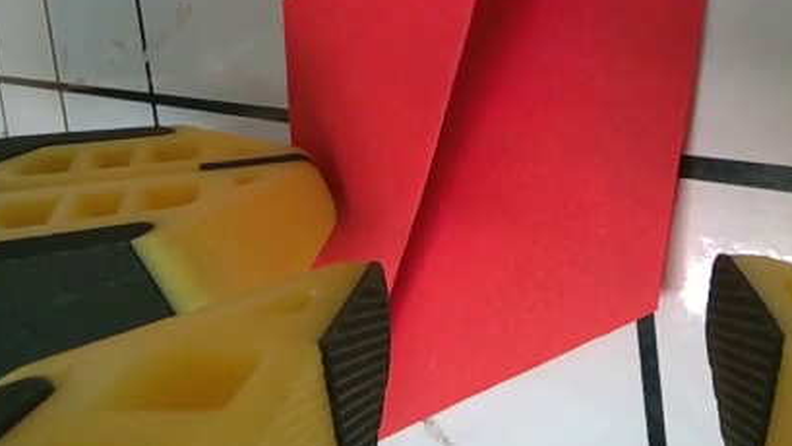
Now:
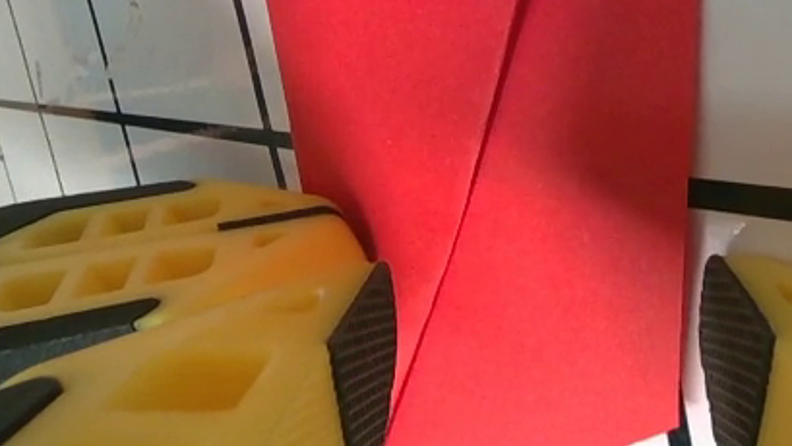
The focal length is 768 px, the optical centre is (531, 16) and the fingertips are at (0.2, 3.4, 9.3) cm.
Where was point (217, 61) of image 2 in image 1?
[266, 49]
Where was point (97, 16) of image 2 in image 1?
[142, 5]
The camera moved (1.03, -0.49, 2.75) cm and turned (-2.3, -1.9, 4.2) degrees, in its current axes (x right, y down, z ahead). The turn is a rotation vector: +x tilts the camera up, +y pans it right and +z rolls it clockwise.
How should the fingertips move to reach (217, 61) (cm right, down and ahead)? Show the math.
Same point in image 1: (266, 49)
Lens distortion: small
Corrected for the turn = (266, 49) rotated by (2.3, 1.9, -4.2) degrees = (296, 36)
Parallax in x = 296 − 217 = 79 px
Pixels from centre = 296 − 531 = -235 px
Depth = (focal length × move right − pixels from centre × move ahead) ÷ parallax = (768 × 1.03 − (-235) × 2.75) ÷ 79 = (791.04 − (-646.25)) ÷ 79 = 1437.29 ÷ 79 = 18.2 cm
Right of the camera = (x − centre x) × depth ÷ focal length = (217 − 531) × 18.2 ÷ 768 = -7.4 cm
Down from the camera = (y − centre y) × depth ÷ focal length = (61 − 16) × 18.2 ÷ 768 = 1.1 cm
From the fingertips = (right, down, depth) − fingertips = (-7.4, 1.1, 18.2) − (0.2, 3.4, 9.3) = (-7.6, -2.3, 8.9) cm
Between the fingers? no
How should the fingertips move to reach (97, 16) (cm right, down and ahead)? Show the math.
Same point in image 1: (142, 5)
Lens distortion: small
Corrected for the turn = (142, 5) rotated by (2.3, 1.9, -4.2) degrees = (172, 2)
Parallax in x = 172 − 97 = 75 px
Pixels from centre = 172 − 531 = -359 px
Depth = (focal length × move right − pixels from centre × move ahead) ÷ parallax = (768 × 1.03 − (-359) × 2.75) ÷ 75 = (791.04 − (-987.25)) ÷ 75 = 1778.29 ÷ 75 = 23.7 cm
Right of the camera = (x − centre x) × depth ÷ focal length = (97 − 531) × 23.7 ÷ 768 = -13.4 cm
Down from the camera = (y − centre y) × depth ÷ focal length = (16 − 16) × 23.7 ÷ 768 = 0.0 cm
From the fingertips = (right, down, depth) − fingertips = (-13.4, 0.0, 23.7) − (0.2, 3.4, 9.3) = (-13.6, -3.4, 14.4) cm
Between the fingers? no
